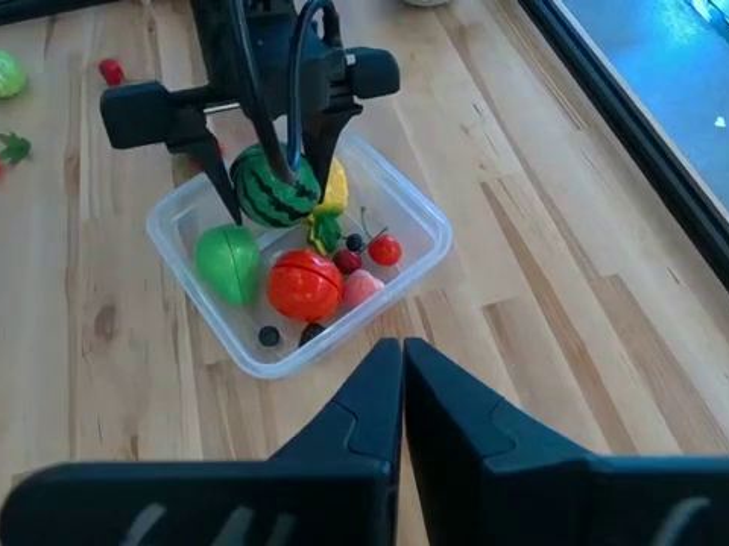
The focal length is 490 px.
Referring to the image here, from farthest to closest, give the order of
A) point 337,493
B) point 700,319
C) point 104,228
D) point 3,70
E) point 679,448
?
point 3,70
point 104,228
point 700,319
point 679,448
point 337,493

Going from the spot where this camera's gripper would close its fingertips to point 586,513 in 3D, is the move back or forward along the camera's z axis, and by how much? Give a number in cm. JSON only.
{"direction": "back", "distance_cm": 7.2}

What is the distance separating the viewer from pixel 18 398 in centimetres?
36.1

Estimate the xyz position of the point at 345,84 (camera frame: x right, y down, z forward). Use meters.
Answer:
(-0.013, -0.126, 0.332)

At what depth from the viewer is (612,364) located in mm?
361

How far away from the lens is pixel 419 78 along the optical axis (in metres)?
0.502

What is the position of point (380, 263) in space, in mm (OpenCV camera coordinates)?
(12, -8, 394)

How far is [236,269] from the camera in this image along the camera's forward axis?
369mm

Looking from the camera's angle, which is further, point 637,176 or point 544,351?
point 637,176

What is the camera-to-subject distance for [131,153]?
1.535 feet

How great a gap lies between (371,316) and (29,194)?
33.7cm

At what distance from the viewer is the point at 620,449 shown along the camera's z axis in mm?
334

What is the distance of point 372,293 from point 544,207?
0.173m

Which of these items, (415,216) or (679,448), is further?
(415,216)

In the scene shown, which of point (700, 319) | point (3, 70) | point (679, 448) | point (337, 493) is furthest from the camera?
point (3, 70)

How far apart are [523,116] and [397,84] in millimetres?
187

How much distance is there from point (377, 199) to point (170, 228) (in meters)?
0.176

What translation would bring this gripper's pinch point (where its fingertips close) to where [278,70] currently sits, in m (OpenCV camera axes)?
(-0.055, -0.129, 0.160)

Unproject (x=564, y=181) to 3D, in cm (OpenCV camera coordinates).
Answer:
(17.4, -8.0, 43.7)

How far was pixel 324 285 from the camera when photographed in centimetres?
35.0

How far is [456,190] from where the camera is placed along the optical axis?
43.6 centimetres

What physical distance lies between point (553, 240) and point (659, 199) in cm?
10.4

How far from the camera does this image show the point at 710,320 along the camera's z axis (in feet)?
1.227

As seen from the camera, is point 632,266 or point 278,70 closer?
point 278,70

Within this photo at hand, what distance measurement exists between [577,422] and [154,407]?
0.981 feet

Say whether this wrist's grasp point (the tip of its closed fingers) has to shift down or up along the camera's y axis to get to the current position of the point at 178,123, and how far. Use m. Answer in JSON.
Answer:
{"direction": "up", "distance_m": 0.106}

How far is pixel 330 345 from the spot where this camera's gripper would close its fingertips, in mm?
243
